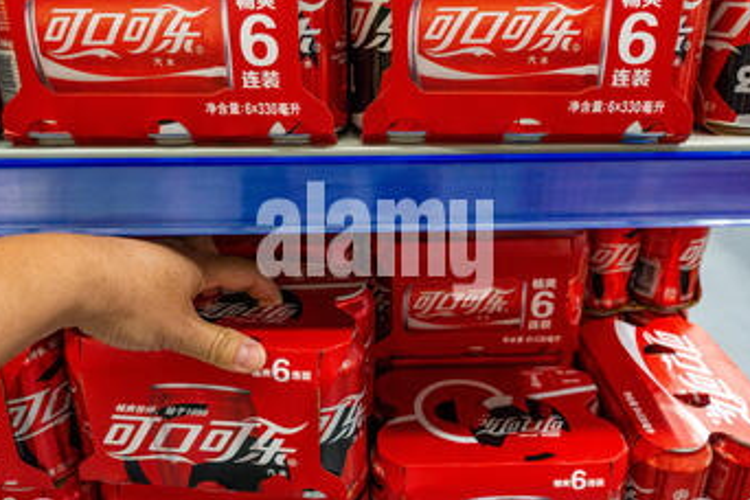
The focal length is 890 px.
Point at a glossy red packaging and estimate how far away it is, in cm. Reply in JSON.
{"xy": [231, 406], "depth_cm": 63.4}
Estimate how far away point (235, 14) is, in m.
0.517
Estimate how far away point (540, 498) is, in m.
0.677
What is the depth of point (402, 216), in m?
0.532
